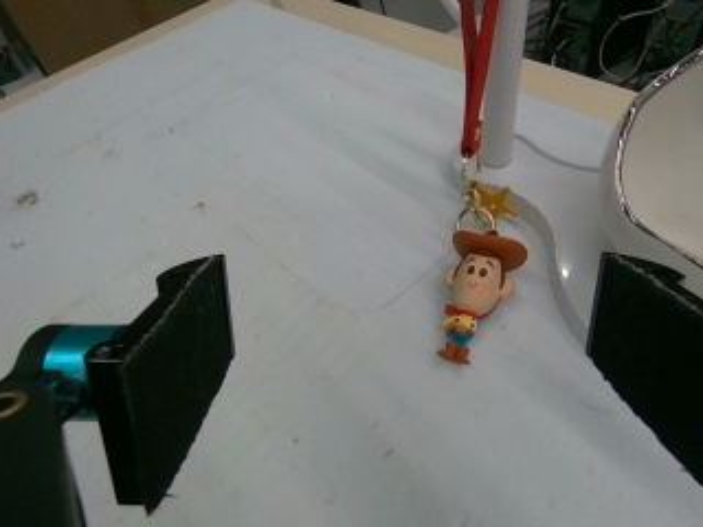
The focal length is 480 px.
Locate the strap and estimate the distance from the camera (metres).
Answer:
[473, 75], 0.246 metres

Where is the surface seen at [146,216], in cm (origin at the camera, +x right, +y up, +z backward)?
(-14.9, 3.4, -34.8)

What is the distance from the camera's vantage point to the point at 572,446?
20.4cm

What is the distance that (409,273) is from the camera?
279 millimetres

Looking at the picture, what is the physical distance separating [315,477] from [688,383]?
0.172 m

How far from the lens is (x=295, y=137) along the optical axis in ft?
1.265

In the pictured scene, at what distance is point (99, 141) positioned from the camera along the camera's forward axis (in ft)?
1.401

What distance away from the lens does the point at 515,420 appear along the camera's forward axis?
215mm

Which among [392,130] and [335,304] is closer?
[335,304]

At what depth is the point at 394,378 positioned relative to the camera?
237 millimetres

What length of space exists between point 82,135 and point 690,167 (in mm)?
472

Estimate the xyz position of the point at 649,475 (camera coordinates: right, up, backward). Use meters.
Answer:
(0.122, -0.087, -0.193)

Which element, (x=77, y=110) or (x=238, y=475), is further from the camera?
(x=77, y=110)

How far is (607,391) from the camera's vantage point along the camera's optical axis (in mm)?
218

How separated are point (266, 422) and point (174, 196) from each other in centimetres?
20.1

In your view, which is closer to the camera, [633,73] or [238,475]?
[238,475]

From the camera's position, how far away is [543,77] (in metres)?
0.417

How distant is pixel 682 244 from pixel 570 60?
144.4 centimetres
